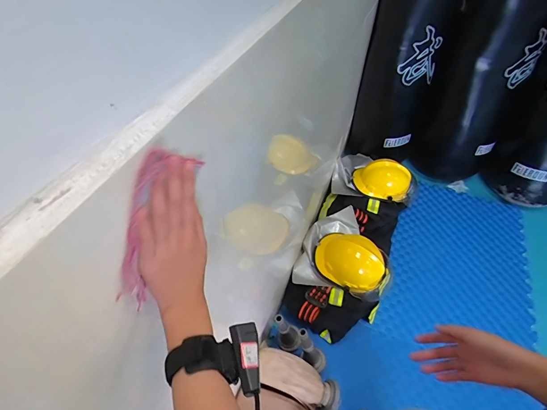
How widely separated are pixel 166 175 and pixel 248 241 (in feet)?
3.61

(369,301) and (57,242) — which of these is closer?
(57,242)

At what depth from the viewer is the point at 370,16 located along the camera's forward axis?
1512mm

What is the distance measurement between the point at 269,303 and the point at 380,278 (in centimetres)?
46.6

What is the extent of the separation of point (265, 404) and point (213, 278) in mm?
522

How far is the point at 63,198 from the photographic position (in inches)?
9.65

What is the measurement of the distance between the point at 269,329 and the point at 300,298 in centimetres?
17.8

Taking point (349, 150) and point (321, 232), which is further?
point (349, 150)

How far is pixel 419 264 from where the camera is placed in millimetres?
1567

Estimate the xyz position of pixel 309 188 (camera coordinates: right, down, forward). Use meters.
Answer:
(0.186, -0.088, 1.716)

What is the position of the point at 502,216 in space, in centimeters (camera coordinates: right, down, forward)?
(123.9, 6.2, 177.4)

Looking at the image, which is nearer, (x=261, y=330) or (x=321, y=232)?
(x=261, y=330)

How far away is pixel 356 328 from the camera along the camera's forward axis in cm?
135.7

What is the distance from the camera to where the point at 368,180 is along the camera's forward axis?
5.586ft

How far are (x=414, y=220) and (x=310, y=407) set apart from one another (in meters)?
1.09

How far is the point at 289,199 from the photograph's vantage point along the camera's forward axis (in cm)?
164.1

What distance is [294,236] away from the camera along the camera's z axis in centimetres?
151.6

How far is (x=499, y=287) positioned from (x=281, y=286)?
995mm

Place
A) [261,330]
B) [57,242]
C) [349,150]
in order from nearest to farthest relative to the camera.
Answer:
[57,242]
[261,330]
[349,150]

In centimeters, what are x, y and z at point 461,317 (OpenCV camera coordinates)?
(80.1, 48.1, 140.1)

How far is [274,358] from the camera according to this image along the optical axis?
1.11 m

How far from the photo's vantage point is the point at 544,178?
5.422ft

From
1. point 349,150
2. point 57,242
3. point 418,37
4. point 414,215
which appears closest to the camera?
point 57,242
